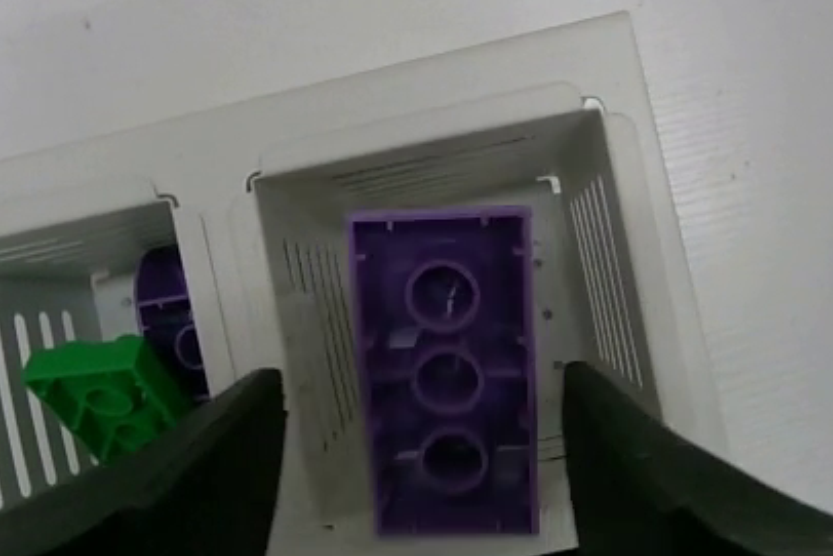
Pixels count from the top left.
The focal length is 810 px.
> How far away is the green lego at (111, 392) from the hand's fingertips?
10.1 cm
